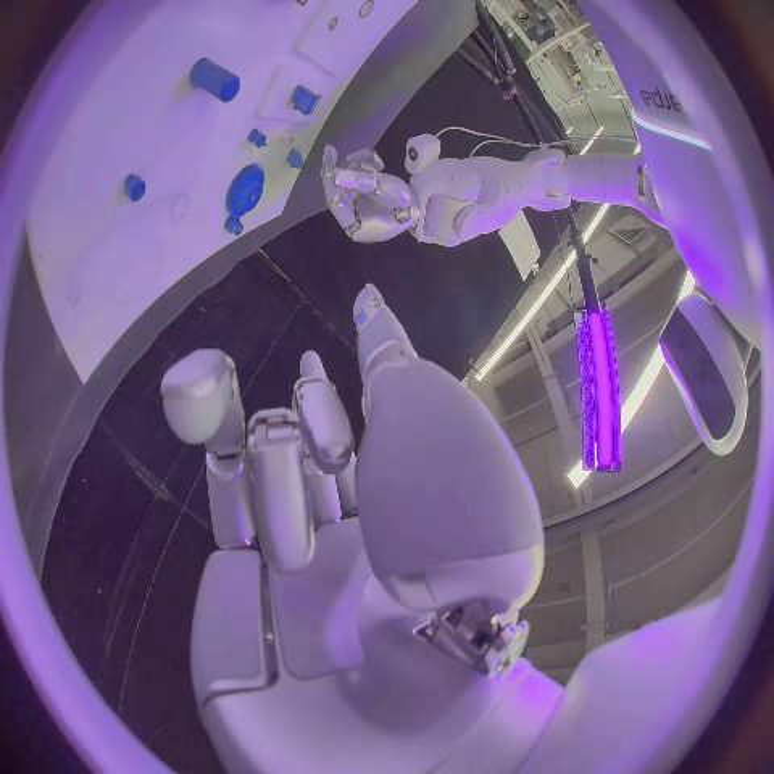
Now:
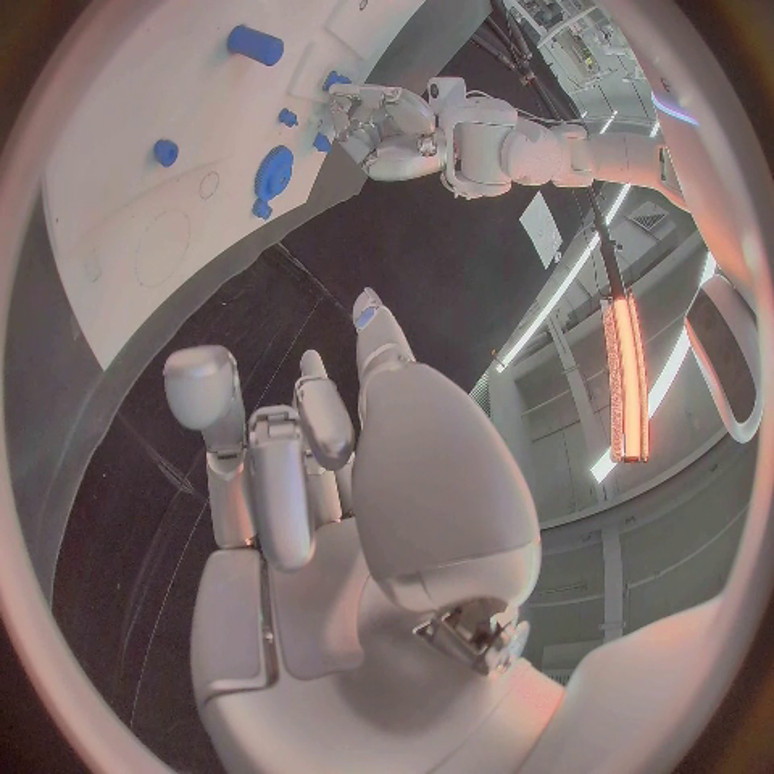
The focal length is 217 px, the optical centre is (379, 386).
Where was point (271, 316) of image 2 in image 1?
[249, 323]
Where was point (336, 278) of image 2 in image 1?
[315, 285]
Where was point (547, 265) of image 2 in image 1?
[525, 277]
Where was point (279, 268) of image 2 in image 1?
[257, 274]
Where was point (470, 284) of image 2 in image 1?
[447, 294]
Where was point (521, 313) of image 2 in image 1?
[499, 323]
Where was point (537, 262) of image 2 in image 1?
[516, 273]
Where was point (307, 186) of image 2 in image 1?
[281, 200]
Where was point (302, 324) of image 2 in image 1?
[280, 331]
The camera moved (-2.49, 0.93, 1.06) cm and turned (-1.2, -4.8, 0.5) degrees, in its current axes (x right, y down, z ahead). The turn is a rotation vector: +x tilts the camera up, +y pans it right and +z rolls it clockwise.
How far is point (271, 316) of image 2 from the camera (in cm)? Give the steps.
Same point in image 1: (249, 323)
Lens distortion: too large to triangulate
Depth ≈ 82.8 cm
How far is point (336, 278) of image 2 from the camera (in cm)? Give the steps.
Same point in image 1: (315, 285)
Lens distortion: too large to triangulate
Depth ≈ 101.1 cm
